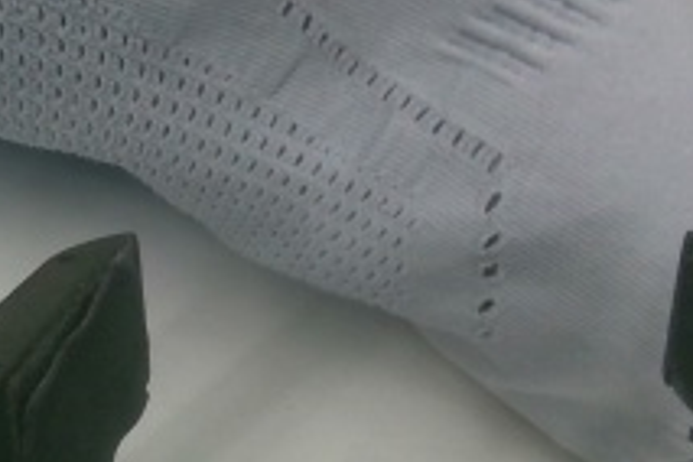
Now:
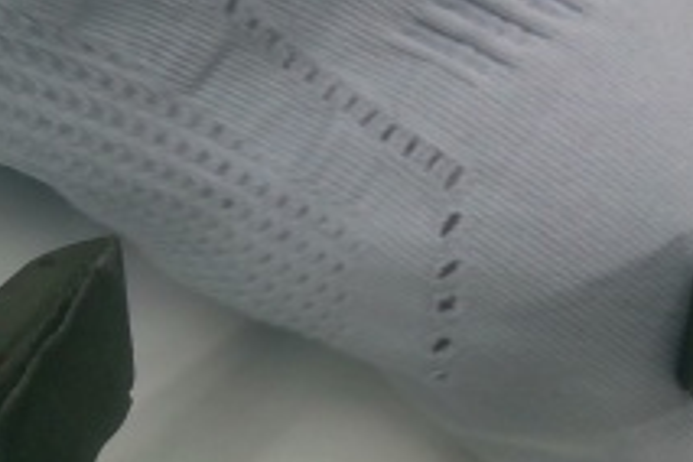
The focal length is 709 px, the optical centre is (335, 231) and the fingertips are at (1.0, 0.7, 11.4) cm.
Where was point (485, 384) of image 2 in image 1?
[524, 340]
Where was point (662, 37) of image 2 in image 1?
[670, 37]
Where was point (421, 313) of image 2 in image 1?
[468, 279]
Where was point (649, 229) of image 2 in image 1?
[662, 204]
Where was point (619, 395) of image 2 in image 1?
[639, 347]
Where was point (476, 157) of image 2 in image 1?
[513, 146]
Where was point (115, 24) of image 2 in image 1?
[211, 41]
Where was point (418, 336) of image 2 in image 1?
[466, 299]
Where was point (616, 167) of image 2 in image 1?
[632, 152]
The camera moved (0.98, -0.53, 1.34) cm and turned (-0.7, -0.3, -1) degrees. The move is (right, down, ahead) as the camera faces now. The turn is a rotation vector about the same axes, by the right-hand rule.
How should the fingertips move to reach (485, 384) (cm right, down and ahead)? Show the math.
Same point in image 1: (524, 340)
Lens distortion: small
Without the rotation = (524, 340) rotated by (0.7, 0.3, 1) degrees = (526, 335)
Disparity in y = 335 − 384 = -49 px
Pixels from centre = 335 − 231 = 104 px
Depth = (focal length × move down − pixels from centre × move ahead) ÷ disparity = (709 × (-0.53) − 104 × 1.34) ÷ (-49) = (-375.77 − 139.36) ÷ (-49) = -515.13 ÷ (-49) = 10.5 cm
Right of the camera = (x − centre x) × depth ÷ focal length = (485 − 335) × 10.5 ÷ 709 = 2.2 cm
Down from the camera = (y − centre y) × depth ÷ focal length = (384 − 231) × 10.5 ÷ 709 = 2.3 cm
From the fingertips = (right, down, depth) − fingertips = (2.2, 2.3, 10.5) − (1.0, 0.7, 11.4) = (1.2, 1.6, -0.9) cm
Would closing now pinch that exact spot? maybe
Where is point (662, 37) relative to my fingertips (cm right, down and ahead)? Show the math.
Same point in image 1: (670, 37)
Lens distortion: small, but the point shifts too little to triangulate reliably
Depth by eye ≈ 9.8 cm
Right of the camera = (x − centre x) × depth ÷ focal length = (662 − 335) × 9.8 ÷ 709 = 4.5 cm
Down from the camera = (y − centre y) × depth ÷ focal length = (37 − 231) × 9.8 ÷ 709 = -2.7 cm
From the fingertips = (right, down, depth) − fingertips = (4.5, -2.7, 9.8) − (1.0, 0.7, 11.4) = (3.5, -3.4, -1.6) cm
Would closing now pinch that exact spot? no
